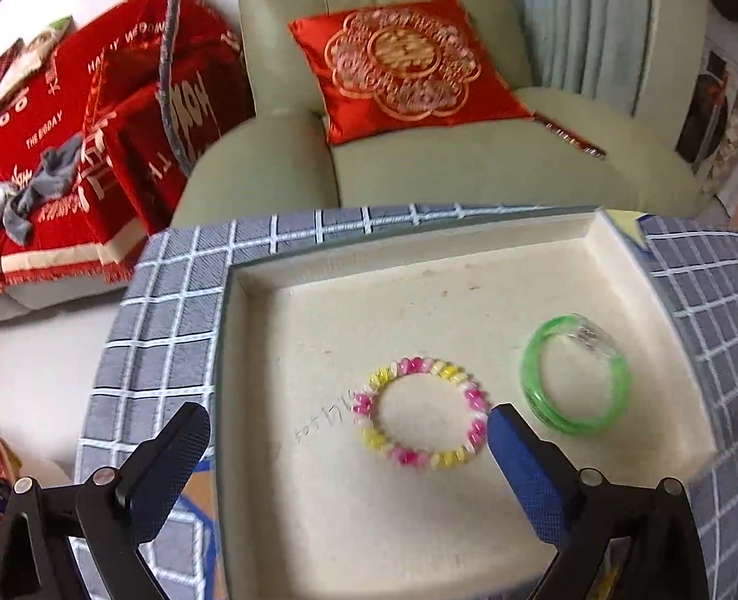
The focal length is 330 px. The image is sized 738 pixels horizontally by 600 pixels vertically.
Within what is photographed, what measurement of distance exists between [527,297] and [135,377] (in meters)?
0.293

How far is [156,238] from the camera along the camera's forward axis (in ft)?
0.947

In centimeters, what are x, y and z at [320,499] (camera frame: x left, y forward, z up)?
(2.4, 15.1, -10.4)

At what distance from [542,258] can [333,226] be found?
0.554ft

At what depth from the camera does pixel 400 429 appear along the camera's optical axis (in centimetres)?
17.0

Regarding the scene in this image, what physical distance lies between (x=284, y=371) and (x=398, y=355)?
2.76 inches

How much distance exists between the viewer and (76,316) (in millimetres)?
958

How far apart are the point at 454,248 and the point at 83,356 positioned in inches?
49.72

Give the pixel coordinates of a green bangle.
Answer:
[576,374]

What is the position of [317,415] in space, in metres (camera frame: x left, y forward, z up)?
(0.028, 0.178, -0.065)

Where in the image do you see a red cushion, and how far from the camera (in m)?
(409, 66), 0.526 m

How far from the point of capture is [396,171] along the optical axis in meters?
0.484

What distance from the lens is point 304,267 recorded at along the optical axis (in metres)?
0.223

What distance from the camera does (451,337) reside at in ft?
0.659

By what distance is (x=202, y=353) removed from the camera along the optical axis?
0.697 feet

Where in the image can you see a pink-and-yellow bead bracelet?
(420, 412)

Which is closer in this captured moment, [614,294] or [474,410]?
[474,410]

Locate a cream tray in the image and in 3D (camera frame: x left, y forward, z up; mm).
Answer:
(453, 552), at (-45, 129, -126)

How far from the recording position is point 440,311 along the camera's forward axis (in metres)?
0.212

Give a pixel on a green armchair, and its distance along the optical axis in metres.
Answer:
(453, 167), 0.470 metres

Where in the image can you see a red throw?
(46, 124)

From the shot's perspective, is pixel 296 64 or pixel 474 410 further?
pixel 296 64

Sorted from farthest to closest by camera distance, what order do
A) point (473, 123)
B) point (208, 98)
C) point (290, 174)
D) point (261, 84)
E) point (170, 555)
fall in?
point (208, 98)
point (261, 84)
point (473, 123)
point (290, 174)
point (170, 555)
